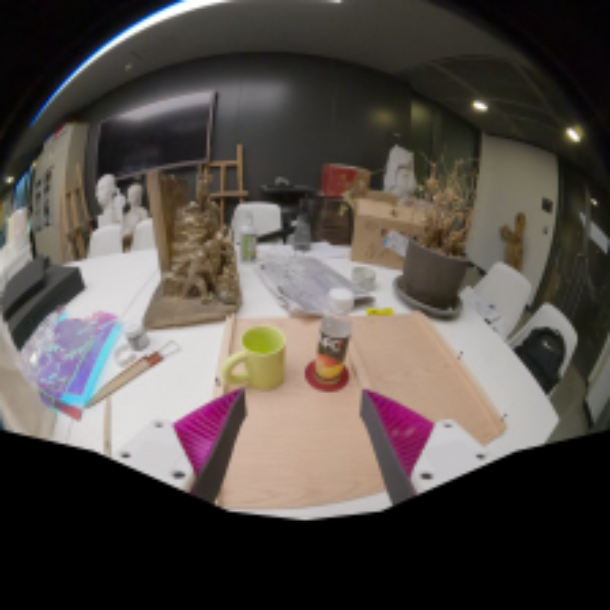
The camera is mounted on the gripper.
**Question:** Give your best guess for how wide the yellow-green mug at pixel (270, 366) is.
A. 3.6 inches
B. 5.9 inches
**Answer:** A

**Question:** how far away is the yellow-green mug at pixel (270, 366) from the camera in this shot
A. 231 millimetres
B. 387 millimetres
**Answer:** B

